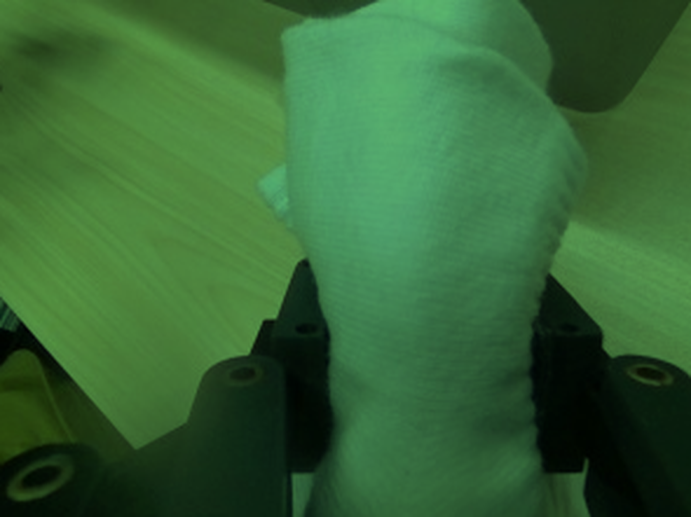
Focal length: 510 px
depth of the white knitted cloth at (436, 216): 6.7 centimeters
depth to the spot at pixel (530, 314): 7.5 centimeters
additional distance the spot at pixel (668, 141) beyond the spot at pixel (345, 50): 7.2 centimeters
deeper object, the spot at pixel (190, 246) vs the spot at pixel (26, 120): the spot at pixel (26, 120)
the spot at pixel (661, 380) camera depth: 6.8 centimeters
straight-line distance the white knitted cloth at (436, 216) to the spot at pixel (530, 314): 2.2 centimeters
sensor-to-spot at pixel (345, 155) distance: 7.2 centimeters
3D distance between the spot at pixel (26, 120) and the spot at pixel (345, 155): 29.0 centimeters
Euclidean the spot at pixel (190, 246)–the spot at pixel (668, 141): 17.7 centimeters
